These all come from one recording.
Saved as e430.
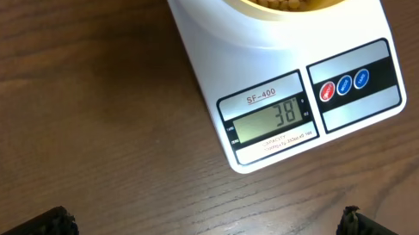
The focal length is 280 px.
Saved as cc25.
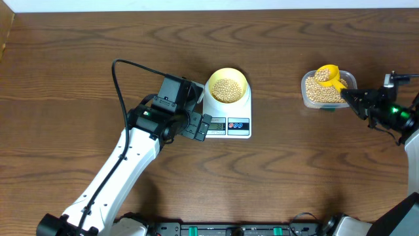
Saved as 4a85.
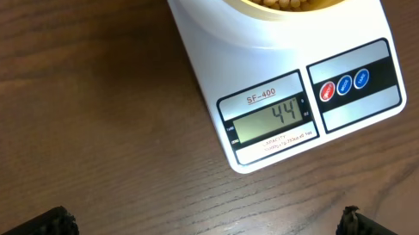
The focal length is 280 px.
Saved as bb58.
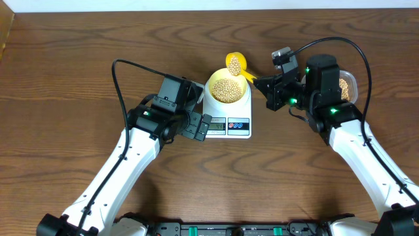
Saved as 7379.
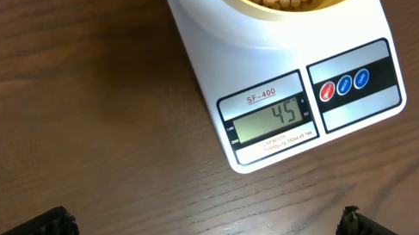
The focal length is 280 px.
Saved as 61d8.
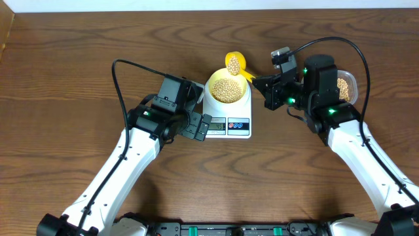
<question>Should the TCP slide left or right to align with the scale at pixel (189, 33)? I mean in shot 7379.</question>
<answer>Confirmed: left.</answer>
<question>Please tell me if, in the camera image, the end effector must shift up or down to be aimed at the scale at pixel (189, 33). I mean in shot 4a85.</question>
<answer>Head up to aim at the scale at pixel (189, 33).</answer>
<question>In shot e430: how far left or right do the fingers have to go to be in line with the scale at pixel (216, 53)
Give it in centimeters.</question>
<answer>Approximately 0.5 cm to the right.</answer>
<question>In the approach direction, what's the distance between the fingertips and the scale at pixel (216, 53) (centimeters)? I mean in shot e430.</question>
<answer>13.7 cm in the pointing direction.</answer>
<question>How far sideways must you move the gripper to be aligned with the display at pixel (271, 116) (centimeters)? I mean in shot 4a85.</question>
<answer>4.7 cm to the right, roughly.</answer>
